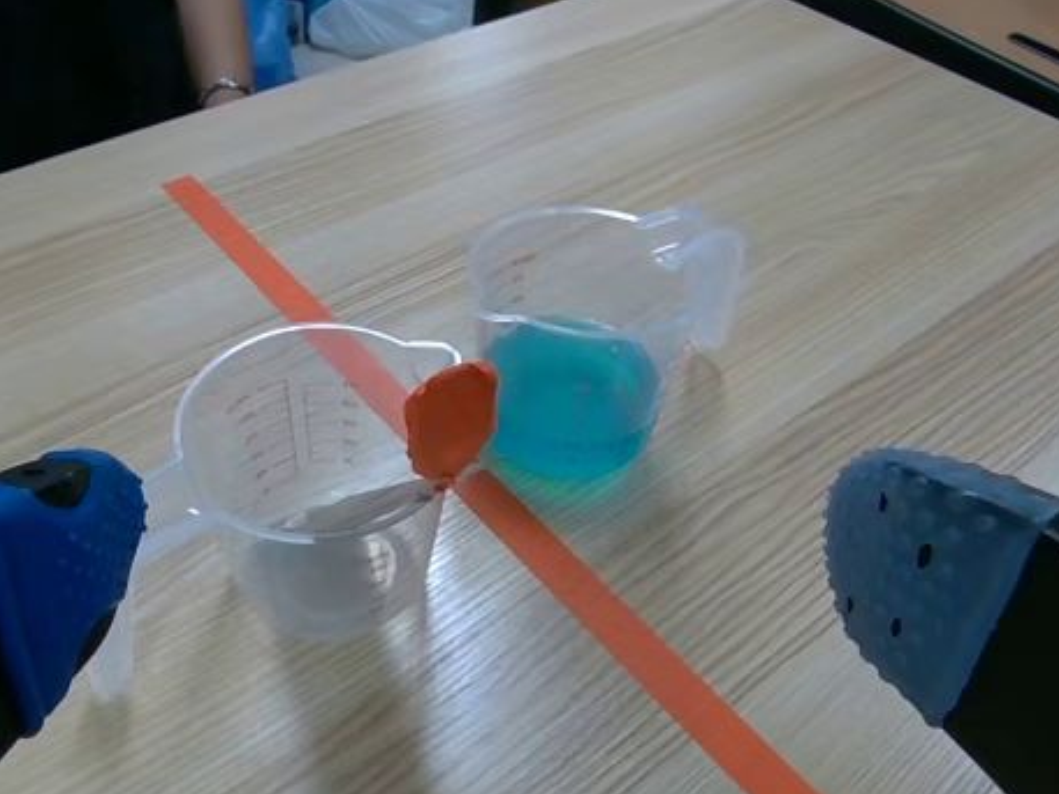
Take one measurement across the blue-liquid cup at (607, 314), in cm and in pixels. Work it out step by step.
Real size ~ 11.1 cm
Edge pixels: (607, 211), (607, 473)
Size in the image = 473 - 211 = 262 px
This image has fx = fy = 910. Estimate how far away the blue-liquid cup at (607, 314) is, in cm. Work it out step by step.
Depth = focal length * real size / size in the image = 910 * 11.1 / 262 = 38.6 cm
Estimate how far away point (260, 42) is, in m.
2.02
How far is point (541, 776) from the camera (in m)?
0.31
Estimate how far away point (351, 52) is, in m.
2.33
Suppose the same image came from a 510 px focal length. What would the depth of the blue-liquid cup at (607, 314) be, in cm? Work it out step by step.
Depth = focal length * real size / size in the image = 510 * 11.1 / 262 = 21.6 cm
